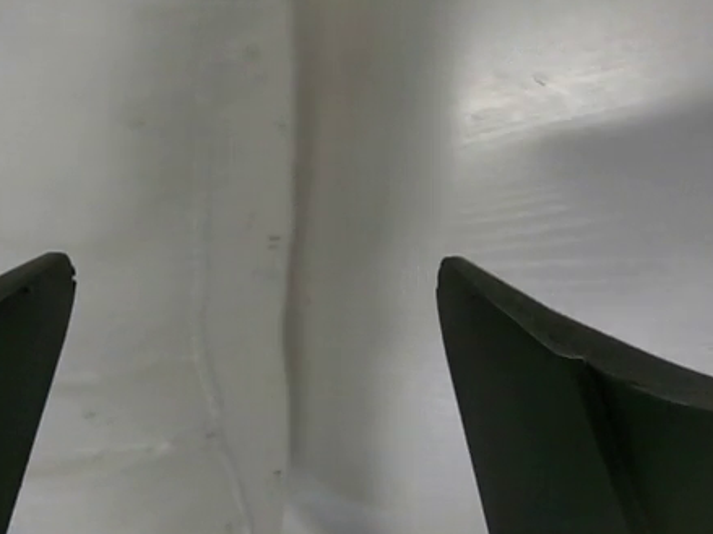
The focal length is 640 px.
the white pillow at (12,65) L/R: Left.
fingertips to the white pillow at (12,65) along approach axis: 12.0 centimetres.
